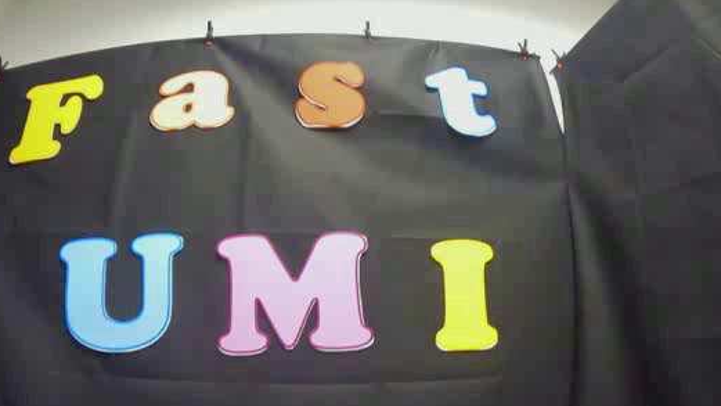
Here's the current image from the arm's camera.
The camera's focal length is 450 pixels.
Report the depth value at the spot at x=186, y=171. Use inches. 42.8
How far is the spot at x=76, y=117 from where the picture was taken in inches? 44.4
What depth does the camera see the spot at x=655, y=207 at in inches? 35.7
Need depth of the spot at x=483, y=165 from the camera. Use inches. 48.1
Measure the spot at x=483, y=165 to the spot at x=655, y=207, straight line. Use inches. 19.0
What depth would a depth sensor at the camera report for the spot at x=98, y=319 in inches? 34.7
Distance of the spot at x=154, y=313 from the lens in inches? 35.7
